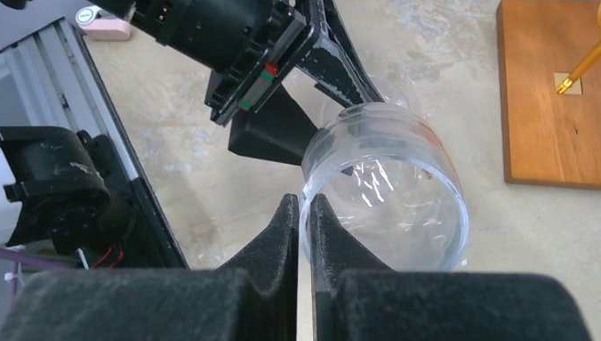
Please tell me the depth of the spot at pixel (383, 125) as seen from the camera. Give it in mm. Tell me briefly.
Close to 164 mm.
If I'm looking through this camera, how far away is the spot at pixel (19, 73), in mm? Tell me briefly.
Roughly 491 mm.
What's the depth of the spot at pixel (32, 250) in this frame, in mm? Answer in a sentence.
That's 407 mm.
Is the spot at pixel (553, 201) nearer the camera than the spot at pixel (384, 330), or is it the reverse? Answer in a sentence.
The spot at pixel (384, 330) is nearer.
